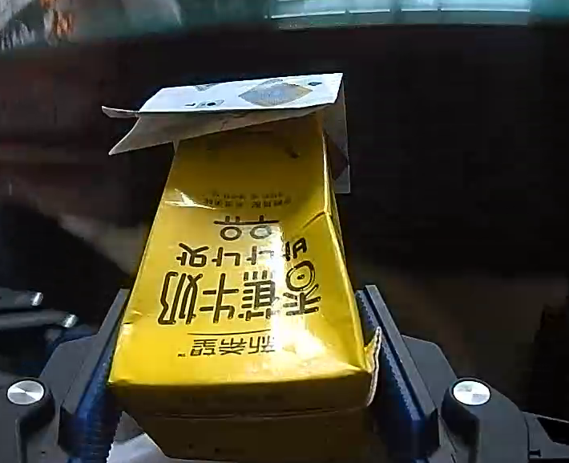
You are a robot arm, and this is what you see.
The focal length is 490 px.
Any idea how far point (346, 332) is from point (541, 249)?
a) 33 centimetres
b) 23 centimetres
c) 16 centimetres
a)
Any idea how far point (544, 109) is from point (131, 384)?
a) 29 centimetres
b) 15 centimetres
a)
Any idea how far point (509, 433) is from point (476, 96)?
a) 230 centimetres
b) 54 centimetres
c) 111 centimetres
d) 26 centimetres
d)
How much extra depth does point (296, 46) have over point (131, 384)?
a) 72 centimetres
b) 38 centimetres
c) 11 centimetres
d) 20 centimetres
d)
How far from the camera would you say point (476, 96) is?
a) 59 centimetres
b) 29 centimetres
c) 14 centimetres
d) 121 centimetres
b)
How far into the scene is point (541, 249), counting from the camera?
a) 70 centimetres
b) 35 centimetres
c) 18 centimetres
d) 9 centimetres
b)
